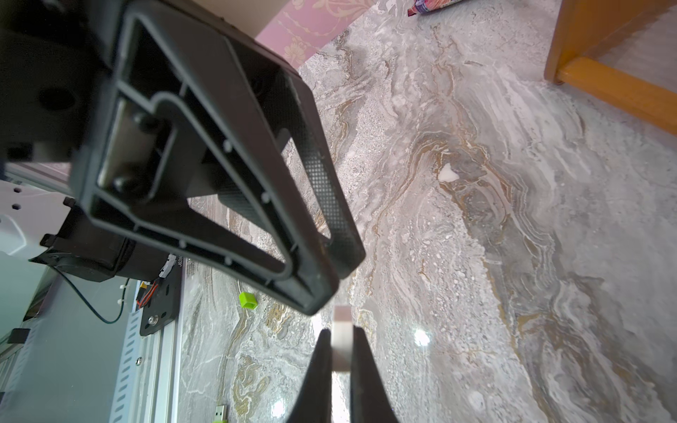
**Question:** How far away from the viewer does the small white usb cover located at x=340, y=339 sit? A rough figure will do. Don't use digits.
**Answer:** Three inches.

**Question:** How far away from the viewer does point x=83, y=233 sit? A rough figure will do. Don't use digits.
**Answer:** Twelve inches.

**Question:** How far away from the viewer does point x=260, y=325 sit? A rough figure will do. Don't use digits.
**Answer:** Eleven inches.

